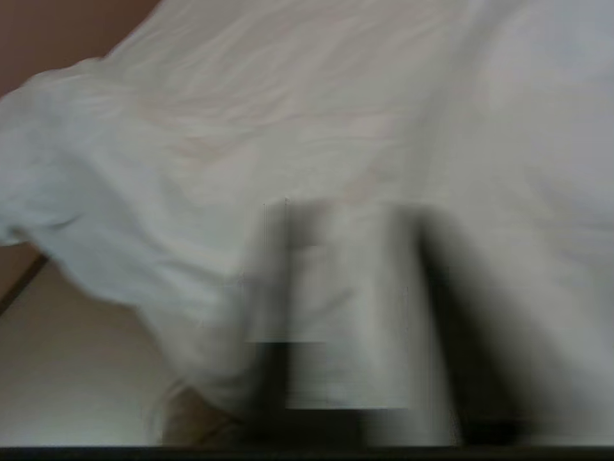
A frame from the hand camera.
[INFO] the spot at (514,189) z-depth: 0.316 m
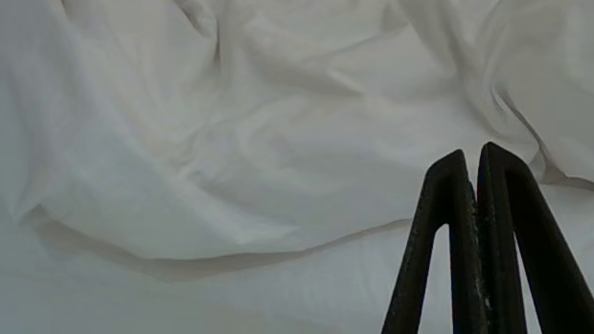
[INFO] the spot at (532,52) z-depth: 0.466 m
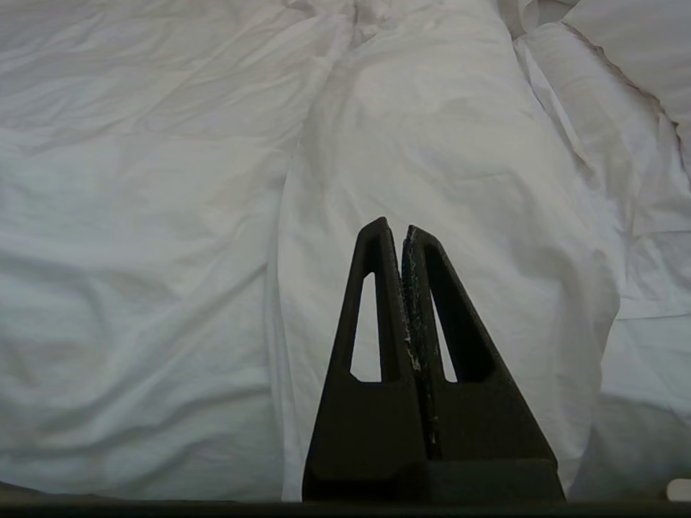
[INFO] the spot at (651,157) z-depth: 0.534 m
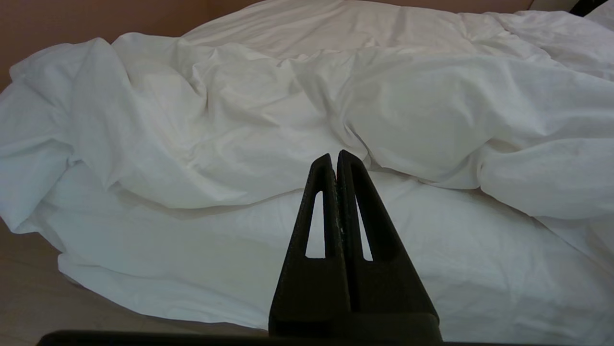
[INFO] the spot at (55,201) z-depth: 0.563 m
